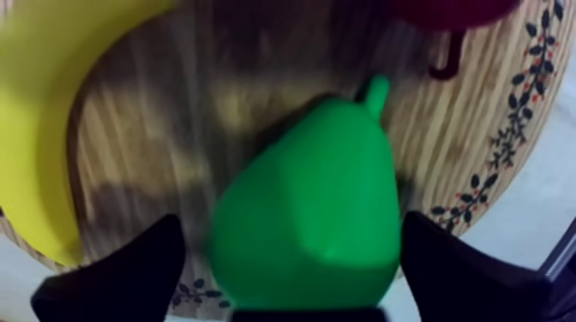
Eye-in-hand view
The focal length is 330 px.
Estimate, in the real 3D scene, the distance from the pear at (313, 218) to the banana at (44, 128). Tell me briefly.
Roughly 9.8 cm in a straight line.
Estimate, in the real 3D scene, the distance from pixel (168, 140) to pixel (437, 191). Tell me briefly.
Roughly 13.1 cm in a straight line.
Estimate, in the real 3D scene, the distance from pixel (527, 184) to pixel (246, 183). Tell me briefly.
Roughly 18.2 cm in a straight line.
